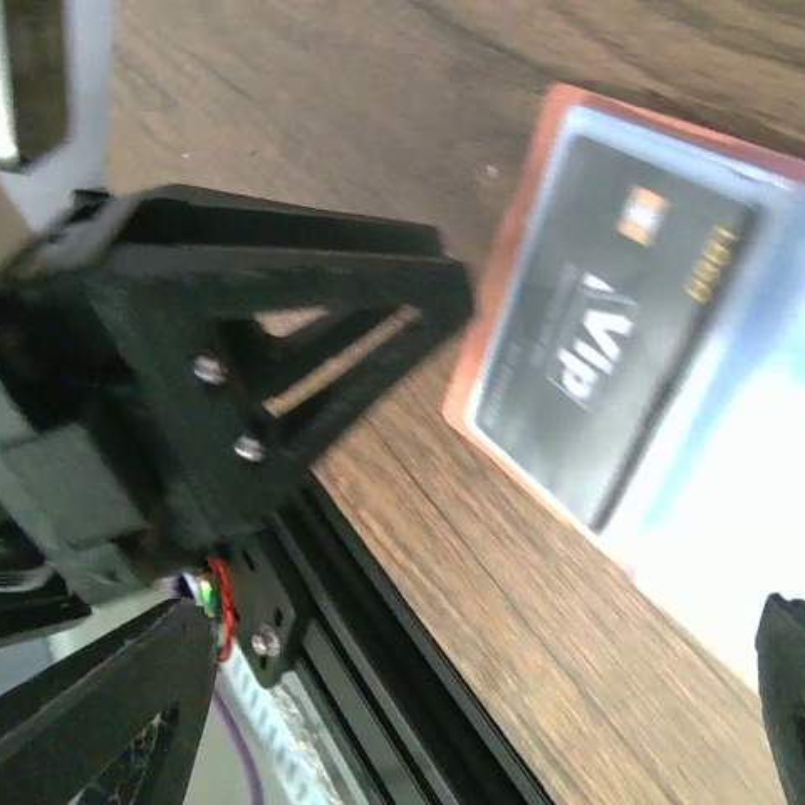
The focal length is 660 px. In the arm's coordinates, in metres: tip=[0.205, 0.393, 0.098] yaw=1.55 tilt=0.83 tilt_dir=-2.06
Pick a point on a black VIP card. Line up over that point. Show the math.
Black VIP card: pixel (631, 255)
Where the gripper would land: (708, 535)
Offset right in the image ≈ -0.019 m
Offset up in the image ≈ 0.063 m
Image right, in the arm's axes = (cos(yaw), sin(yaw)) = (cos(1.55), sin(1.55)) = (0.021, 1.000)
Image up, in the arm's axes = (-sin(yaw), cos(yaw)) = (-1.000, 0.021)
Move = offset right × image right + offset up × image up = -0.019 × (0.021, 1.000) + 0.063 × (-1.000, 0.021) = (-0.063, -0.018) m
Goal = tip + move = (0.205, 0.393) + (-0.063, -0.018) = (0.142, 0.375) m
Distance to move = √((-0.063)² + (-0.018)²) = 0.066 m
Lined up before moving (within 0.02 m)? 0.066 ≥ 0.02, so no
